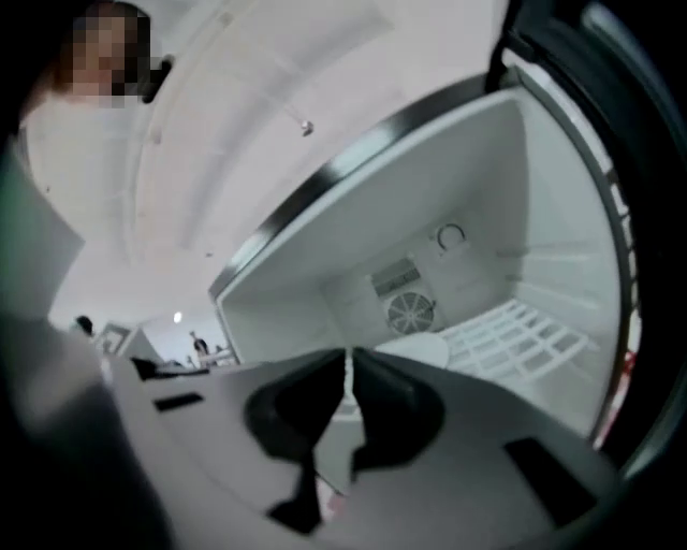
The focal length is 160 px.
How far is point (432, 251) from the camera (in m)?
0.252
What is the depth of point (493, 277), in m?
0.211
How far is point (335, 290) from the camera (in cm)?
33.5
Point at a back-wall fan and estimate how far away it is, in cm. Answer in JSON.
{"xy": [410, 313], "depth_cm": 27.1}
